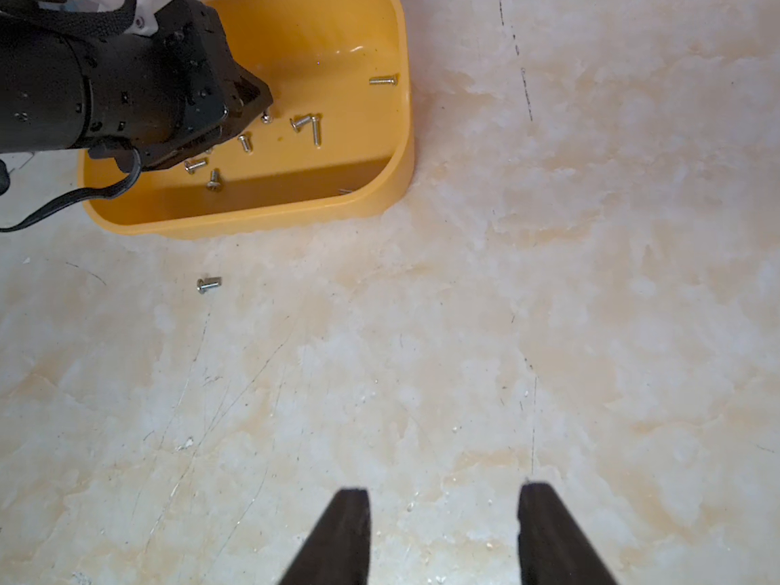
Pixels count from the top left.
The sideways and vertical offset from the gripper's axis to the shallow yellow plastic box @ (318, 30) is 97 mm to the left and 81 mm up.
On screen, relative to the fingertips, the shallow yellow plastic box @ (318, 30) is higher.
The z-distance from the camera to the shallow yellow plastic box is 363 mm.
